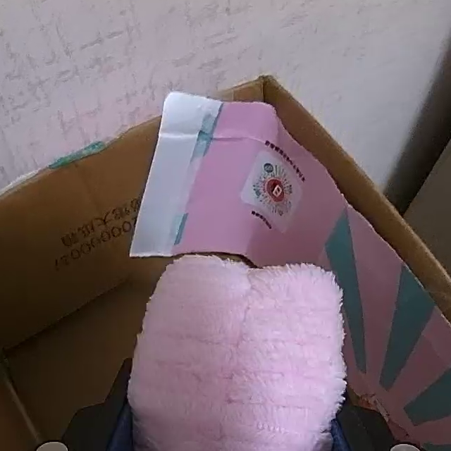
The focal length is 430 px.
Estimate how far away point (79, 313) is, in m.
0.238
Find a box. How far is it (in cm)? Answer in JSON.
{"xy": [16, 312], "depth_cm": 20.4}
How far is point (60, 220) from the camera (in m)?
0.179
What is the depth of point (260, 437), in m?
0.086
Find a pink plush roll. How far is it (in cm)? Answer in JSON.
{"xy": [235, 389], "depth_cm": 8.8}
